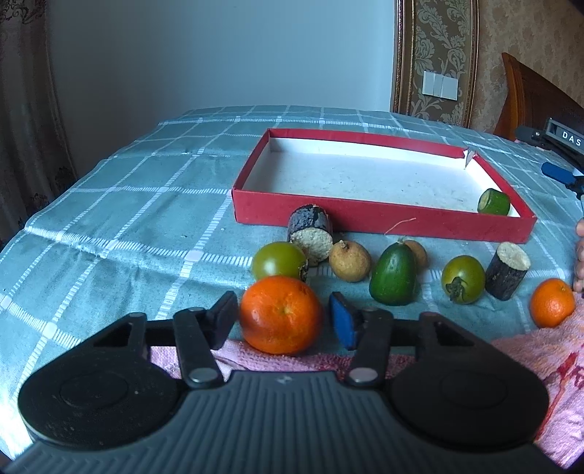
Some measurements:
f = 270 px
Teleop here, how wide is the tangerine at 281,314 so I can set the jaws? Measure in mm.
That'd be about 41 millimeters.
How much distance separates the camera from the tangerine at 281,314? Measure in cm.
Close to 12.4 centimeters.
